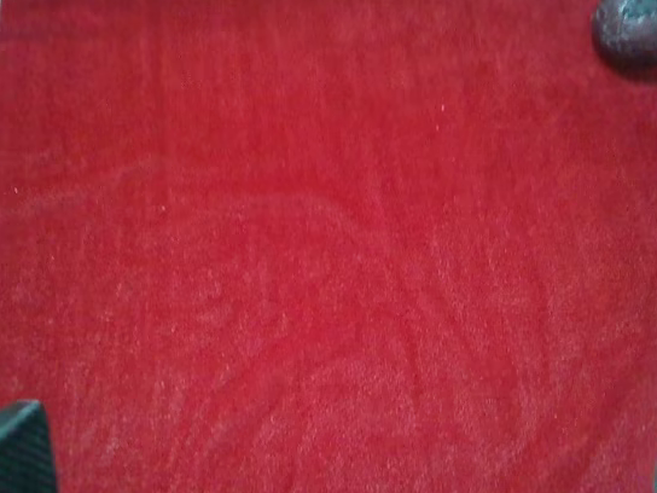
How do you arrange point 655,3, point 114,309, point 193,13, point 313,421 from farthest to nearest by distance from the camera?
point 193,13
point 655,3
point 114,309
point 313,421

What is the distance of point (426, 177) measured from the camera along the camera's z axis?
0.466 metres

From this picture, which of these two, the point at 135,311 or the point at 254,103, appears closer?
the point at 135,311

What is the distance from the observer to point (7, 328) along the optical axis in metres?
0.425

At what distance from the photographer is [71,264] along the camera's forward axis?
0.443m

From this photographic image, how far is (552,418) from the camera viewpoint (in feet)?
1.316

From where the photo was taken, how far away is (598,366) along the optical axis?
1.356ft

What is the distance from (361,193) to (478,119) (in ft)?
0.308

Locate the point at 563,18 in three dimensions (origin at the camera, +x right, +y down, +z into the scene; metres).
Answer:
(0.162, -0.157, 0.514)

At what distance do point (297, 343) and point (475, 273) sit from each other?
114mm

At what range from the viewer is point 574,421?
40.0 centimetres

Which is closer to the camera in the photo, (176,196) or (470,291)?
(470,291)

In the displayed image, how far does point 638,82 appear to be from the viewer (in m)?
0.492

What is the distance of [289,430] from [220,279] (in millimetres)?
99

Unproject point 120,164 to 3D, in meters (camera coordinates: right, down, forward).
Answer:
(-0.134, -0.052, 0.474)

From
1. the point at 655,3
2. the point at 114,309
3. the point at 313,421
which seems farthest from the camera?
the point at 655,3

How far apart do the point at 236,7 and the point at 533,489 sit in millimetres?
372

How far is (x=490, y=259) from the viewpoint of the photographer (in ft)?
1.449

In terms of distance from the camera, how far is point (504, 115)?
48.3 cm

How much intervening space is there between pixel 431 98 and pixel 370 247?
0.115 metres

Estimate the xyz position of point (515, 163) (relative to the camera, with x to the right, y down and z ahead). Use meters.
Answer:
(0.118, -0.052, 0.469)

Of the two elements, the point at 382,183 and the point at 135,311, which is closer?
the point at 135,311

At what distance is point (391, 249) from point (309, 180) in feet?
0.230
